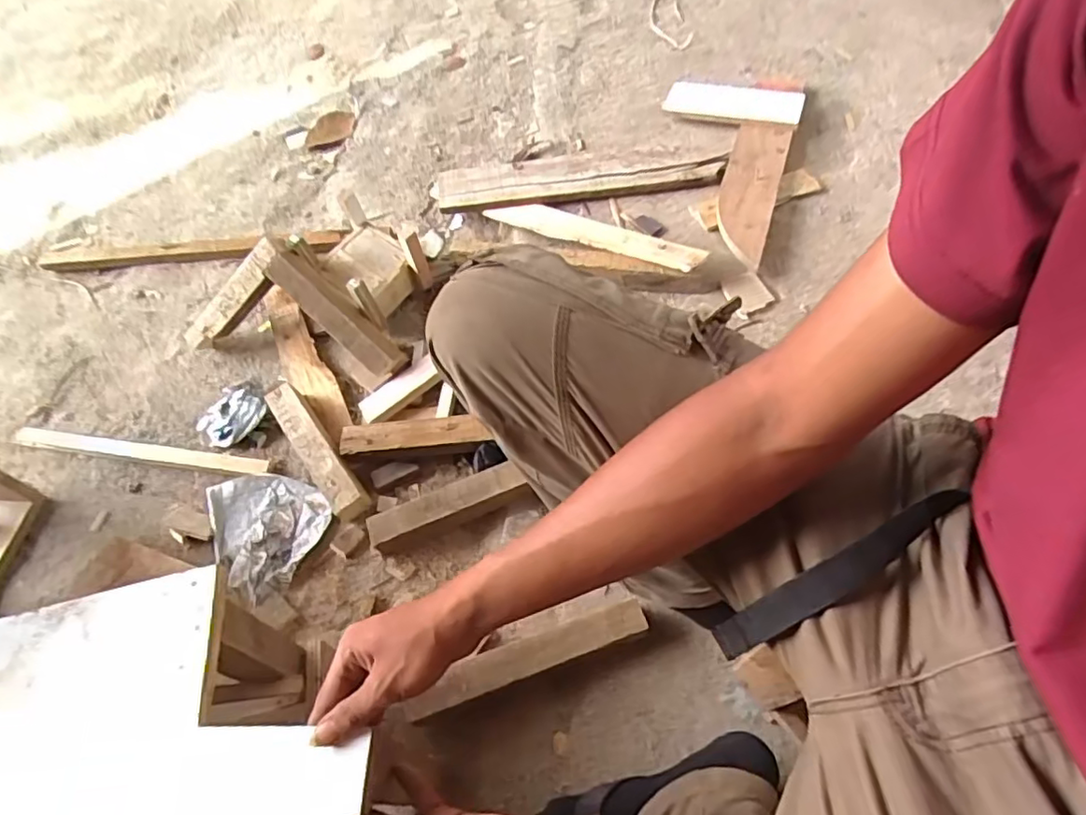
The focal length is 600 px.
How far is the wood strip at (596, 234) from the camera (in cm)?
104.1
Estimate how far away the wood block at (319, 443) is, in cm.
87.1
